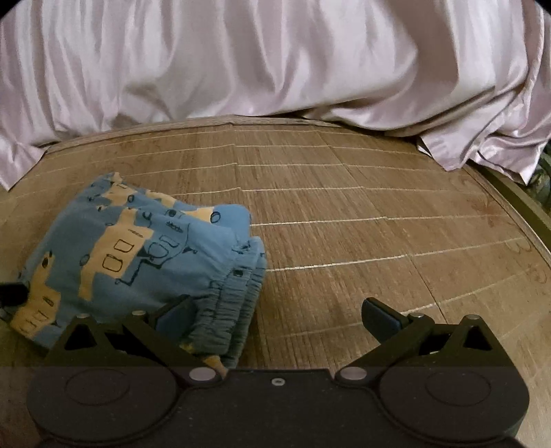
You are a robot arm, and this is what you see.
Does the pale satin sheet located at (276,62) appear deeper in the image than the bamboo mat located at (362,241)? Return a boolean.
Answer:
true
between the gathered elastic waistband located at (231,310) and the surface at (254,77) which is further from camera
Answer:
the surface at (254,77)
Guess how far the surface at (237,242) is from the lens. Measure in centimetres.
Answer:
about 17.8 cm
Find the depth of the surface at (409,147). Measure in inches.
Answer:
about 17.7 in
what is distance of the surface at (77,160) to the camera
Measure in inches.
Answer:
about 12.8 in
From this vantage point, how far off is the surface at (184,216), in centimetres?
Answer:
about 18.9 cm
